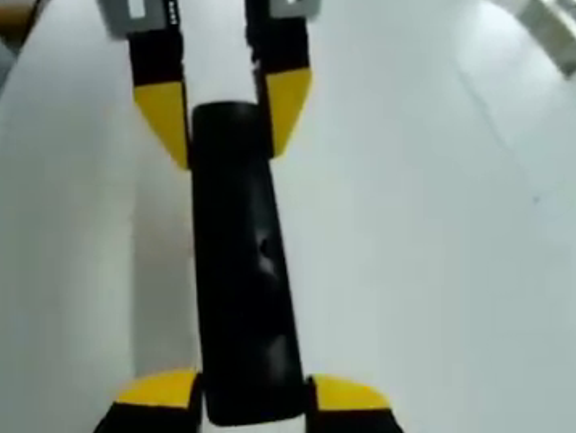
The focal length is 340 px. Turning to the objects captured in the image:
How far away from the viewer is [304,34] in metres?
0.132

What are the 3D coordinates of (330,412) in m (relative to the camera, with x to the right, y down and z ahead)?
(0.013, 0.052, 0.080)

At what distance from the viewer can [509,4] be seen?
211.5cm

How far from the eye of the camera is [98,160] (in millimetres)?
227

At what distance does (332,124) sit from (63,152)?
23.3 centimetres

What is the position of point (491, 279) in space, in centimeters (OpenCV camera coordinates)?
(19.6, 6.0, 28.1)

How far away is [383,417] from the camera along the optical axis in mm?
76

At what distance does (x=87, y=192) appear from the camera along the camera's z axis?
214mm

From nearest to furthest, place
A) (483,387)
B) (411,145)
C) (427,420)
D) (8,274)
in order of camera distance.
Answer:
(8,274) < (427,420) < (483,387) < (411,145)

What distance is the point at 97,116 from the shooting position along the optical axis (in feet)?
0.796

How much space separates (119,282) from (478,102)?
0.478m

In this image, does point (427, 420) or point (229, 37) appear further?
point (229, 37)

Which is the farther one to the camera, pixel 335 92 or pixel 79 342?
pixel 335 92

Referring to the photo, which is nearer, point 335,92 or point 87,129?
point 87,129

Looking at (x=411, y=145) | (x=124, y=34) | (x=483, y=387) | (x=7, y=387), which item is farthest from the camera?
(x=411, y=145)

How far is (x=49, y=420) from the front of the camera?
0.144 m

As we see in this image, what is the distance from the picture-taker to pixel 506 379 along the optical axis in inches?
9.52

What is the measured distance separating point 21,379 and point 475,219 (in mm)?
399

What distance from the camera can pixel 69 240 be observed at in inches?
7.76

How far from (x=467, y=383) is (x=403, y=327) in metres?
0.085

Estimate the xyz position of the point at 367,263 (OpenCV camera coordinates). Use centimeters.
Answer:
(6.0, 3.5, 25.2)

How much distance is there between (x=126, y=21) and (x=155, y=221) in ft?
0.466

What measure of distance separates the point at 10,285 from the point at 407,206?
0.317 meters
